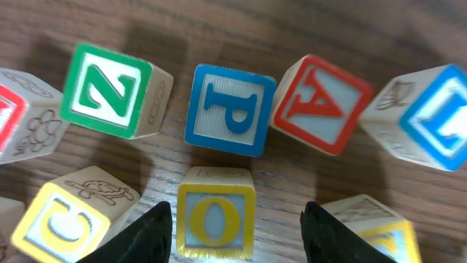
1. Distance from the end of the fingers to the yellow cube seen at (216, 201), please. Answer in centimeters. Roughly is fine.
1 cm
